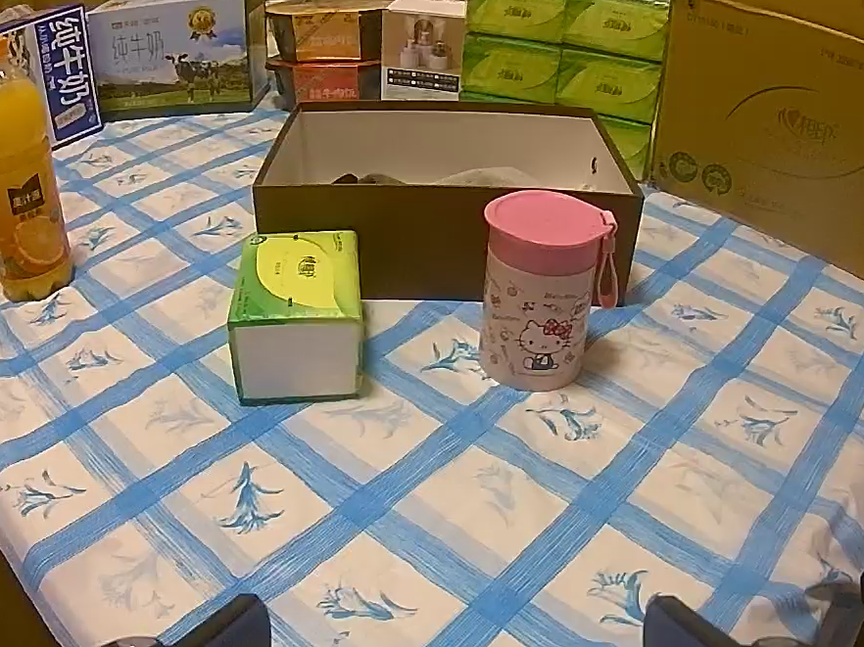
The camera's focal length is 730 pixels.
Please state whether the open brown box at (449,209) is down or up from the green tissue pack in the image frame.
Up
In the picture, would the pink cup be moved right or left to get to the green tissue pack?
Left
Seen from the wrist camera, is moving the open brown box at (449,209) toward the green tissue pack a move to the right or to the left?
Left
